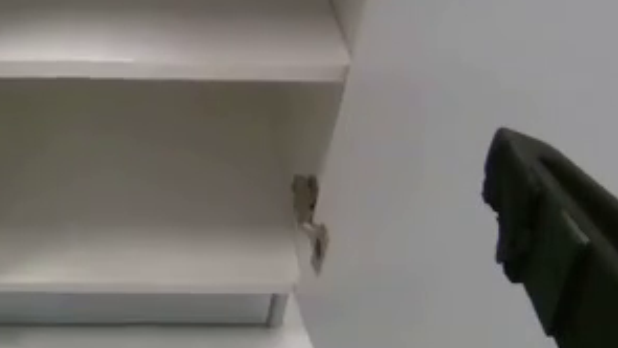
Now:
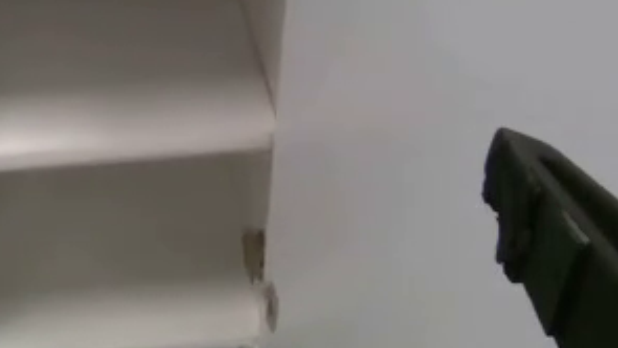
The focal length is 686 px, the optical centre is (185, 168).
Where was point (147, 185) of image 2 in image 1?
[192, 136]
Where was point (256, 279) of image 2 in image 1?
[305, 222]
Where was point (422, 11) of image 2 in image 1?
out of view
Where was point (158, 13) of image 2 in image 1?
out of view
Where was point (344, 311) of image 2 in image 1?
[412, 231]
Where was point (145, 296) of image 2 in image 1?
[186, 238]
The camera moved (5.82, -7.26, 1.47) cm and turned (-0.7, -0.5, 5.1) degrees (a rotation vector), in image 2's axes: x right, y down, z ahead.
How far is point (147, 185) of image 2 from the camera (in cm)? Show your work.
Match in image 1: (192, 136)
Lens distortion: small
With the camera's turn undone = (192, 136) rotated by (0.7, 0.5, -5.1) degrees = (195, 127)
Parallax in y = 127 - 185 = -58 px
Pixels from centre = 127 - 168 = -41 px
Depth = (focal length × move down - pixels from centre × move ahead) / parallax = (686 × (-7.26) - (-41) × 1.47) / (-58) = (-4980.36 - (-60.27)) / (-58) = -4920.09 / (-58) = 84.8 cm
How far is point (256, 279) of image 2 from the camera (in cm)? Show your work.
Match in image 1: (305, 222)
Lens distortion: small
With the camera's turn undone = (305, 222) rotated by (0.7, 0.5, -5.1) degrees = (315, 203)
Parallax in y = 203 - 279 = -76 px
Pixels from centre = 203 - 168 = 35 px
Depth = (focal length × move down - pixels from centre × move ahead) / parallax = (686 × (-7.26) - 35 × 1.47) / (-76) = (-4980.36 - 51.45) / (-76) = -5031.81 / (-76) = 66.2 cm
